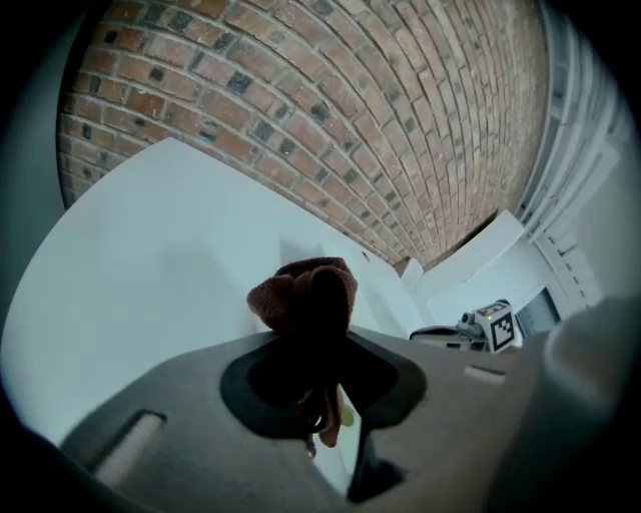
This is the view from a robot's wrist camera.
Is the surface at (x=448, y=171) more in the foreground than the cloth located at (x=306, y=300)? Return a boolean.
False
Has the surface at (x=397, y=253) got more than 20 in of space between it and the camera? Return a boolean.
True
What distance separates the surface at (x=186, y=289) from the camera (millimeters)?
123 mm
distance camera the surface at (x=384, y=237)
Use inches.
28.7 in
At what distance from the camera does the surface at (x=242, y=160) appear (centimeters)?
30.8 cm
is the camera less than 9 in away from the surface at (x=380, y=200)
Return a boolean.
False
